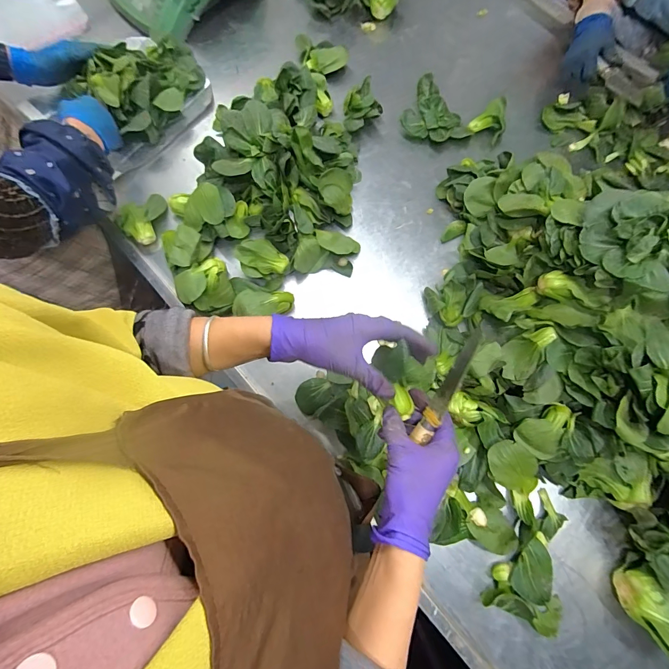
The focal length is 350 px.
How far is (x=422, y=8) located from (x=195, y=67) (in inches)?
21.44

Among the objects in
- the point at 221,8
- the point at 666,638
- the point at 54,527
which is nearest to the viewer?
the point at 54,527

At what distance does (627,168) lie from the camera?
68.8 centimetres

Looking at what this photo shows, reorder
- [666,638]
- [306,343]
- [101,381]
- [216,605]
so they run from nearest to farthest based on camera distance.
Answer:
[216,605]
[101,381]
[306,343]
[666,638]

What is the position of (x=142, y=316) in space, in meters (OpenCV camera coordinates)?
(-0.201, -0.019, 0.367)

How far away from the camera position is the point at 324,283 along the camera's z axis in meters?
0.644

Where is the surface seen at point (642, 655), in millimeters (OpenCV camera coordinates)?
(427, 445, 485)

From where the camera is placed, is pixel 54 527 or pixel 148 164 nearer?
pixel 54 527

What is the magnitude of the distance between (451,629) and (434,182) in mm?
739

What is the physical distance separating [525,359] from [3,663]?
0.556m

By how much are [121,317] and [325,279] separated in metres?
0.354

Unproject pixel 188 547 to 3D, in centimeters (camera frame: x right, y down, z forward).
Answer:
(-6.9, 10.0, 16.5)

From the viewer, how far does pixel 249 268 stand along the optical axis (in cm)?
57.7

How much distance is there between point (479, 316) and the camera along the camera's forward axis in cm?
57.5

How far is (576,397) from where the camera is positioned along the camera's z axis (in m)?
0.471

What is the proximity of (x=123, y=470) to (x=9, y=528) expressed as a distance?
4.8 cm

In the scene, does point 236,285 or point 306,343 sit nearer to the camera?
point 306,343

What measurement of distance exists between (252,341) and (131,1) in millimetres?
854

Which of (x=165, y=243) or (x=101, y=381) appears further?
(x=165, y=243)

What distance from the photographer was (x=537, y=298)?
54.2cm

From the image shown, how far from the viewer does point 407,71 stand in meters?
0.756

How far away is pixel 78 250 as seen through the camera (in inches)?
23.94

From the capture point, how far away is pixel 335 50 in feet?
2.388
